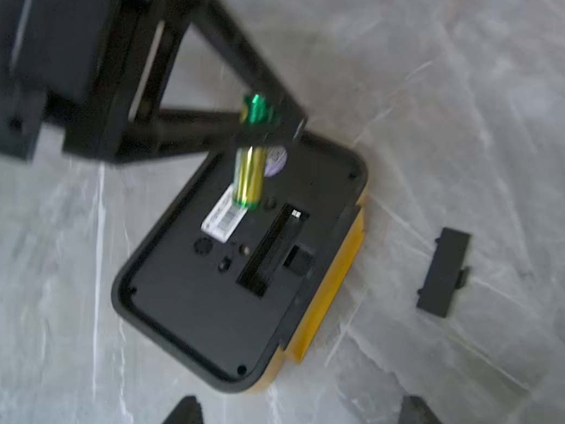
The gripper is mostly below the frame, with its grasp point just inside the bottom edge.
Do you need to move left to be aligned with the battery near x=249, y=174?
Yes
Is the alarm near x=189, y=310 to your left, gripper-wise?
Yes
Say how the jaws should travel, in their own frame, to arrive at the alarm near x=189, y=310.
0.060 m to the left / 0.049 m down / 0.092 m forward
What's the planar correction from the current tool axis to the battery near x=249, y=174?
0.023 m to the left / 0.024 m up
